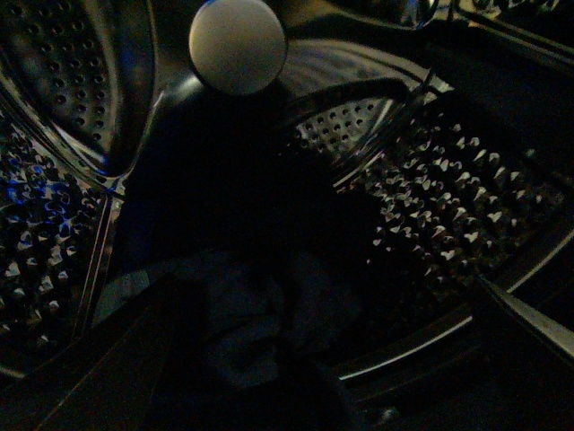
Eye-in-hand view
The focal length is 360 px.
[INFO] lens-to-clothes at <238, 329> distance: 26 cm
[INFO] the clothes at <238, 329> lateral offset from jaws: 5 cm left
[INFO] Own-frame vertical TCP shift toward the clothes at <238, 329>: Down
